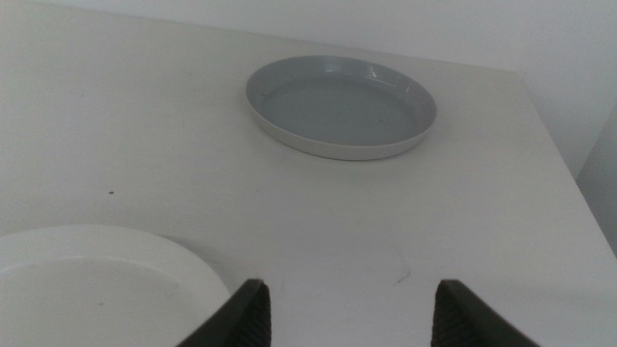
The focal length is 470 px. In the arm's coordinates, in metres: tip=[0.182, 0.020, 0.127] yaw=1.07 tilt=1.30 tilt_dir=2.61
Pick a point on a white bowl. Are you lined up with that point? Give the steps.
White bowl: pixel (94, 284)
Going straight down, the gripper lands: below the picture
Offset right in the picture ≈ -0.131 m
Offset up in the picture ≈ 0.108 m
Picture right, in the arm's axes = (cos(yaw), sin(yaw)) = (cos(1.07), sin(1.07)) = (0.480, 0.877)
Picture up, in the arm's axes = (-sin(yaw), cos(yaw)) = (-0.877, 0.480)
Move = offset right × picture right + offset up × picture up = -0.131 × (0.480, 0.877) + 0.108 × (-0.877, 0.480) = (-0.158, -0.063) m
Target = tip + move = (0.182, 0.020) + (-0.158, -0.063) = (0.024, -0.043) m
Length of the move = √((-0.158)² + (-0.063)²) = 0.170 m
Lined up (within 0.02 m)? 0.170 ≥ 0.02, so no
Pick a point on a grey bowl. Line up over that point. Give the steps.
Grey bowl: pixel (341, 103)
Going straight down, the gripper lands: below the picture
Offset right in the picture ≈ 0.015 m
Offset up in the picture ≈ 0.368 m
Picture right, in the arm's axes = (cos(yaw), sin(yaw)) = (cos(1.07), sin(1.07)) = (0.480, 0.877)
Picture up, in the arm's axes = (-sin(yaw), cos(yaw)) = (-0.877, 0.480)
Move = offset right × picture right + offset up × picture up = 0.015 × (0.480, 0.877) + 0.368 × (-0.877, 0.480) = (-0.316, 0.190) m
Target = tip + move = (0.182, 0.020) + (-0.316, 0.190) = (-0.134, 0.210) m
Length of the move = √((-0.316)² + 0.190²) = 0.369 m
Lined up before moving (within 0.02 m)? 0.369 ≥ 0.02, so no
